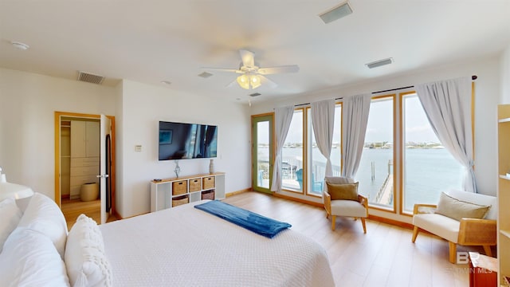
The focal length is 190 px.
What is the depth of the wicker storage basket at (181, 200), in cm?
390.2
